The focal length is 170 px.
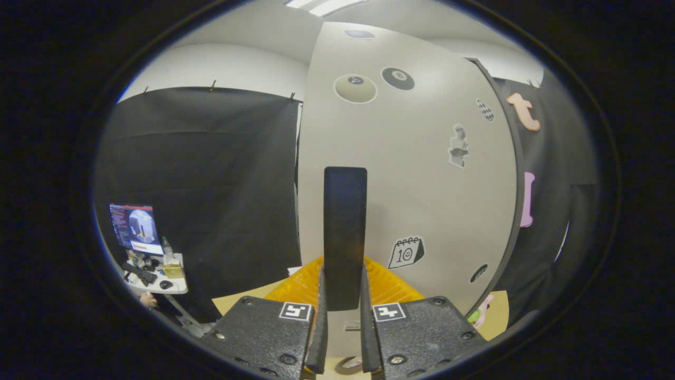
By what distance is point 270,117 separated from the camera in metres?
1.101

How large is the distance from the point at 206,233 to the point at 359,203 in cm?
114.9

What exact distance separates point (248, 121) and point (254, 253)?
109.6 centimetres

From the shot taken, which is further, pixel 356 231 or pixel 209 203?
pixel 209 203

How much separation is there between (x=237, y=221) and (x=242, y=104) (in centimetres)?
96.0

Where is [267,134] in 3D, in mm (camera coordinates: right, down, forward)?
(-555, -485, 1098)

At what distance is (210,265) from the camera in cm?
76.5

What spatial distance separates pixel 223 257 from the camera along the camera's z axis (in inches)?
33.90

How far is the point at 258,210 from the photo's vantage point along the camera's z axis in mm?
1078

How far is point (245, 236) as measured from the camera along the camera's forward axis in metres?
1.003

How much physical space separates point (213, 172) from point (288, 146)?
24.74 inches

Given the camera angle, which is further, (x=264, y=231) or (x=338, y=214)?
(x=264, y=231)

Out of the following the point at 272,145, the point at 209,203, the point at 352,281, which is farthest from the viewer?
the point at 272,145

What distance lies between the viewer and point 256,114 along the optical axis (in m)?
1.012

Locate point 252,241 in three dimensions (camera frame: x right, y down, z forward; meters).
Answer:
(-0.636, 0.409, 1.037)

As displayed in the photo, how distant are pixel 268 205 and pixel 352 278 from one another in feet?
3.776

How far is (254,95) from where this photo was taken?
3.189ft

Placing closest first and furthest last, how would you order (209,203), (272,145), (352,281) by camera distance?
1. (352,281)
2. (209,203)
3. (272,145)

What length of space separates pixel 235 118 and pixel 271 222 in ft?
2.983

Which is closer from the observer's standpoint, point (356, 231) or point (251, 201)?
point (356, 231)

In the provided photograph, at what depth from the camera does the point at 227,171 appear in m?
0.906

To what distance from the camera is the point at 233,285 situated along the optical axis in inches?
34.02

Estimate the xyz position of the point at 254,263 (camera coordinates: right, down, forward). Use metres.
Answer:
(-0.652, 0.610, 1.027)
